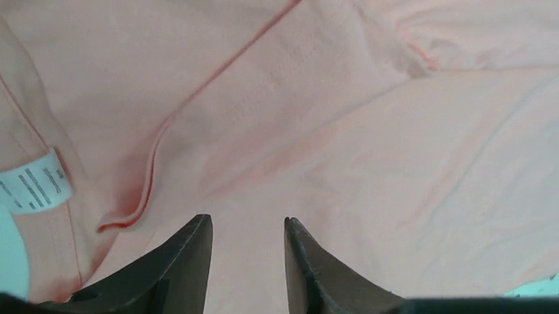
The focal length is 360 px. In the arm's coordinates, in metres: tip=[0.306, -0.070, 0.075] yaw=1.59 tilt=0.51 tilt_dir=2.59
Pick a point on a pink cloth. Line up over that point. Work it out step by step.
Pink cloth: pixel (371, 99)
Where the gripper would land: (217, 160)
Gap right in the picture ≈ 0.095 m
Gap up in the picture ≈ 0.030 m
Picture right, in the arm's axes = (cos(yaw), sin(yaw)) = (cos(1.59), sin(1.59)) = (-0.019, 1.000)
Picture up, in the arm's axes = (-sin(yaw), cos(yaw)) = (-1.000, -0.019)
Move = gap right × picture right + gap up × picture up = 0.095 × (-0.019, 1.000) + 0.030 × (-1.000, -0.019) = (-0.032, 0.094) m
Goal = tip + move = (0.306, -0.070) + (-0.032, 0.094) = (0.274, 0.024) m
Length of the move = √((-0.032)² + 0.094²) = 0.099 m
Already lined up (within 0.02 m)? 0.099 ≥ 0.02, so no
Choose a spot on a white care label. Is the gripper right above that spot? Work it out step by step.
White care label: pixel (36, 187)
Where the gripper would land: (217, 160)
Gap right in the picture ≈ -0.091 m
Gap up in the picture ≈ 0.000 m
Picture right, in the arm's axes = (cos(yaw), sin(yaw)) = (cos(1.59), sin(1.59)) = (-0.019, 1.000)
Picture up, in the arm's axes = (-sin(yaw), cos(yaw)) = (-1.000, -0.019)
Move = gap right × picture right + gap up × picture up = -0.091 × (-0.019, 1.000) + 0.000 × (-1.000, -0.019) = (0.002, -0.091) m
Goal = tip + move = (0.306, -0.070) + (0.002, -0.091) = (0.308, -0.161) m
Length of the move = √(0.002² + (-0.091)²) = 0.091 m
Lined up (within 0.02 m)? 0.091 ≥ 0.02, so no
